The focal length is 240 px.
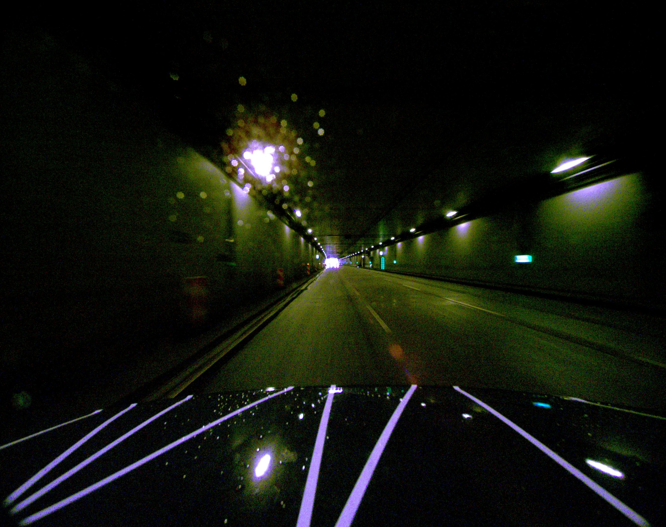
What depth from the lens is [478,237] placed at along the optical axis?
50.2 ft

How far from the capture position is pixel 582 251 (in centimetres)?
887

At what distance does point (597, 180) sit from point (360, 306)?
940 cm

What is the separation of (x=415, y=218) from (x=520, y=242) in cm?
969

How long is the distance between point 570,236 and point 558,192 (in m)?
1.92

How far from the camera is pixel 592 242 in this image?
336 inches

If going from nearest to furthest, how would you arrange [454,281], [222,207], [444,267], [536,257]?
[222,207]
[536,257]
[454,281]
[444,267]

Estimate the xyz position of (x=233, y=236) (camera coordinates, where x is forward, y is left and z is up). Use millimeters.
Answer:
(7841, 3245, 869)

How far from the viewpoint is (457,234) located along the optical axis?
1803cm

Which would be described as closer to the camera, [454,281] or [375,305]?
[375,305]

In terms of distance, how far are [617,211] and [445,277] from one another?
390 inches

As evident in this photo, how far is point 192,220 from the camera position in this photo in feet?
18.1

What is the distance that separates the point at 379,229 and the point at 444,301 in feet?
64.0

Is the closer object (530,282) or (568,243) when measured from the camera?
(568,243)

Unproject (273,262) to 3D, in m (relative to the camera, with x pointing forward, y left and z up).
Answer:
(12.78, 3.18, 0.02)

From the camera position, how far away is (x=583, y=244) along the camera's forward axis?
29.1 feet

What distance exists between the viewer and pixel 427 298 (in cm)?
965

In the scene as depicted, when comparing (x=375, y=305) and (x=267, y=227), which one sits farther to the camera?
(x=267, y=227)

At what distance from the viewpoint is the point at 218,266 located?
21.9 ft

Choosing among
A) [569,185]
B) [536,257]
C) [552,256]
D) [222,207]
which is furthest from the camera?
[536,257]

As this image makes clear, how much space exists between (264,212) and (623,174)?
12967 mm

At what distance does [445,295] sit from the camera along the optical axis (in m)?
9.97

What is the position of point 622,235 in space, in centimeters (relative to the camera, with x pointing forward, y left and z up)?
(763, -928, 91)
